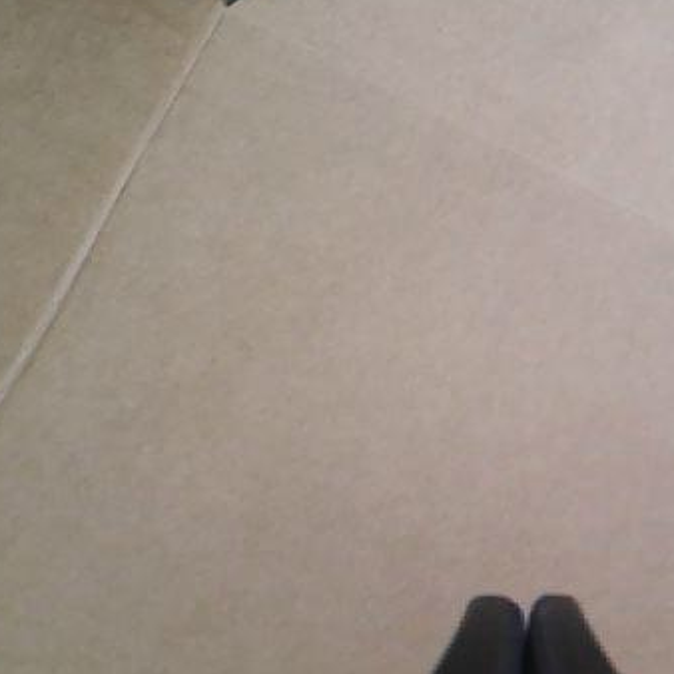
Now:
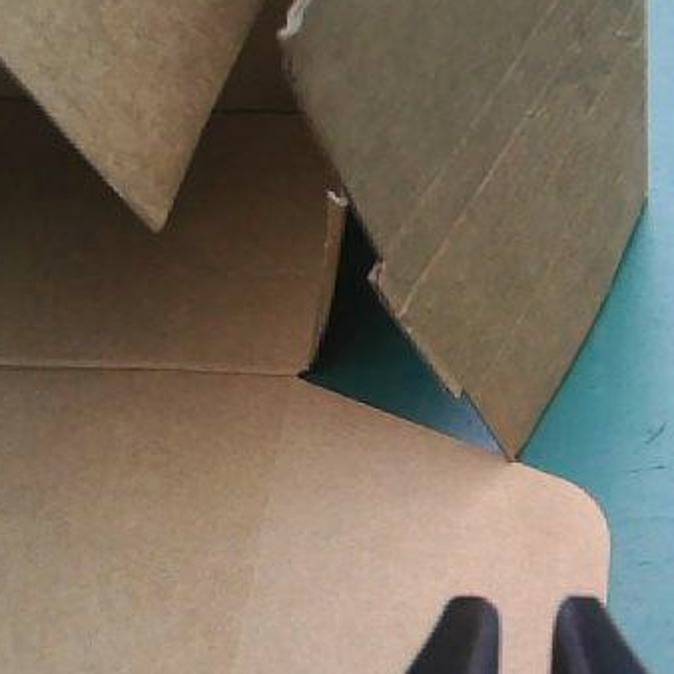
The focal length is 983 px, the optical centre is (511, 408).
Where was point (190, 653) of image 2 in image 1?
out of view
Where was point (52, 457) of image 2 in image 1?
out of view
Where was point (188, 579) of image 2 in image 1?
out of view
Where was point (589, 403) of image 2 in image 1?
out of view
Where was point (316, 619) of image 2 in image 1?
out of view
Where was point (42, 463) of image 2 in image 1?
out of view
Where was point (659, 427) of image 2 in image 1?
out of view
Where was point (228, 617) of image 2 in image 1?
out of view
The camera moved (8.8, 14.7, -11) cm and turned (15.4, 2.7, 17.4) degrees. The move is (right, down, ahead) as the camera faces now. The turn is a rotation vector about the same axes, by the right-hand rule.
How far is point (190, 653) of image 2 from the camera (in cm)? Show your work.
In image 1: out of view, so can't triangulate
Depth by eye ~ 26.9 cm
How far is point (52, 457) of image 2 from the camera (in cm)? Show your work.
In image 1: out of view, so can't triangulate
Depth by eye ~ 29.6 cm
